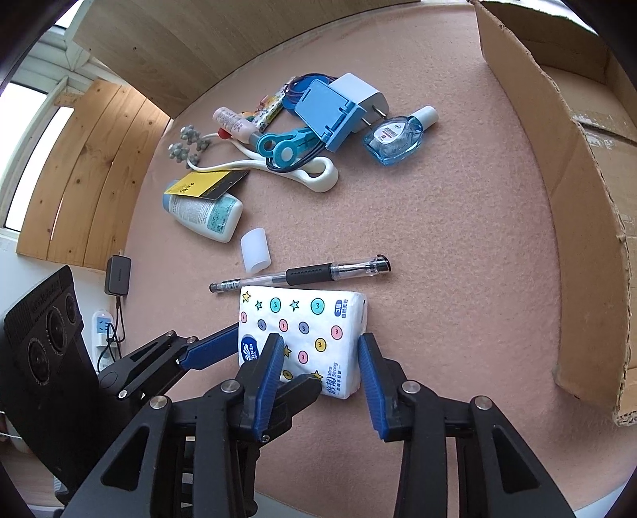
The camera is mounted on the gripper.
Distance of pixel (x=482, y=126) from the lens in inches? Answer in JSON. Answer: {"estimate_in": 4.4}
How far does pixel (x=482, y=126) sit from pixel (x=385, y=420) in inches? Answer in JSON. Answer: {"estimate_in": 6.8}
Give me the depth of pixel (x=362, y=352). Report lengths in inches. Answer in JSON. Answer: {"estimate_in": 4.2}
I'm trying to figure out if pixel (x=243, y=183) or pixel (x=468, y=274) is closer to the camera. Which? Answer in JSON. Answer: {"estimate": "pixel (x=468, y=274)"}
